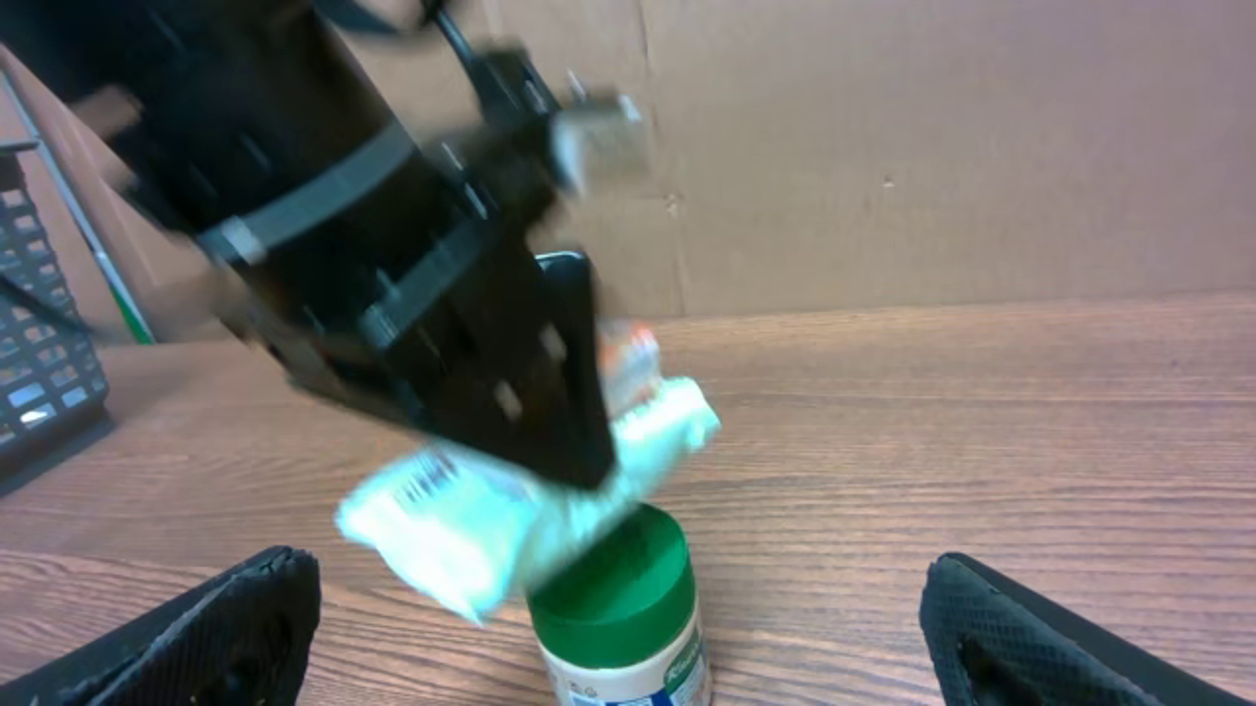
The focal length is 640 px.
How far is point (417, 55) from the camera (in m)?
0.615
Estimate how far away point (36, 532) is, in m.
0.497
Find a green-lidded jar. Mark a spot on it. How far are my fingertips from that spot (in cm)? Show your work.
Where the fingertips would meet: at (621, 583), depth ~ 9.5 cm
Green-lidded jar: at (617, 626), depth ~ 21.8 cm
Ahead = object depth - fingertip depth = 21.8 - 9.5 = 12.3 cm
Right of the fingertips ~ -0.2 cm
Down from the fingertips ~ 6.0 cm
Straight-line distance = sqrt(ahead**2 + right**2 + down**2) = sqrt(12.3**2 + (-0.2)**2 + 6.0**2) = 13.7 cm
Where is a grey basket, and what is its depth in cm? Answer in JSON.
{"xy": [53, 389], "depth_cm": 58.7}
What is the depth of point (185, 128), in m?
0.124
